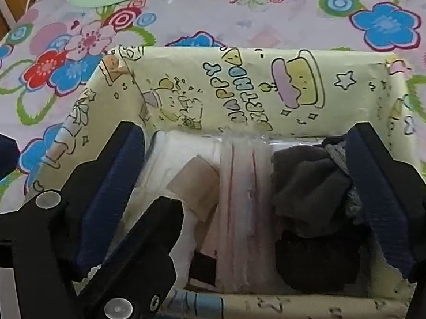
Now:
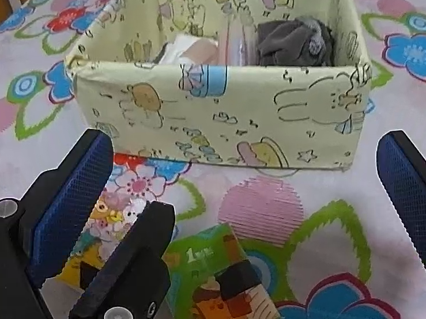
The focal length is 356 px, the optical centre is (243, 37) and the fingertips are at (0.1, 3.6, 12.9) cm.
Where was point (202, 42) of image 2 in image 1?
[197, 164]
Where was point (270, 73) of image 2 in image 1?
out of view
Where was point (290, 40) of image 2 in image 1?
[318, 201]
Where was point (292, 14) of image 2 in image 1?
[321, 115]
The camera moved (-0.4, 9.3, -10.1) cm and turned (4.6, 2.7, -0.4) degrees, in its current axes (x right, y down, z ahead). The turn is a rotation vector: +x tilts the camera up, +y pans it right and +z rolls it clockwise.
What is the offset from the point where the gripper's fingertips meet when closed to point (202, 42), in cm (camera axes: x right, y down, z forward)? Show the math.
Same point in image 1: (197, 164)
Lens distortion: small
Corrected for the turn = (197, 164) rotated by (-4.6, -2.7, 0.4) degrees = (177, 198)
Shift in y = 198 − 42 = 156 px
Pixels from centre = 198 − 37 = 161 px
Depth = (focal length × move down − pixels from centre × move ahead) ÷ shift = (356 × 9.3 − 161 × (-10.1)) ÷ 156 = (3310.8 − (-1626.1)) ÷ 156 = 4936.9 ÷ 156 = 31.6 cm
Right of the camera = (x − centre x) × depth ÷ focal length = (202 − 243) × 31.6 ÷ 356 = -3.6 cm
Down from the camera = (y − centre y) × depth ÷ focal length = (42 − 37) × 31.6 ÷ 356 = 0.4 cm
Offset = (right, down, depth) − fingertips = (-3.6, 0.4, 31.6) − (0.1, 3.6, 12.9) = (-3.7, -3.2, 18.7) cm
Is that point where the fingertips would close? no
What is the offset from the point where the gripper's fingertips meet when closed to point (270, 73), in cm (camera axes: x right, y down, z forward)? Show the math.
Same point in image 1: out of view, so can't triangulate
Estimated depth ≈ 19.3 cm
Right of the camera = (x − centre x) × depth ÷ focal length = (270 − 243) × 19.3 ÷ 356 = 1.5 cm
Down from the camera = (y − centre y) × depth ÷ focal length = (73 − 37) × 19.3 ÷ 356 = 2.0 cm
Offset = (right, down, depth) − fingertips = (1.5, 2.0, 19.3) − (0.1, 3.6, 12.9) = (1.4, -1.6, 6.4) cm
Is that point where the fingertips would close? no
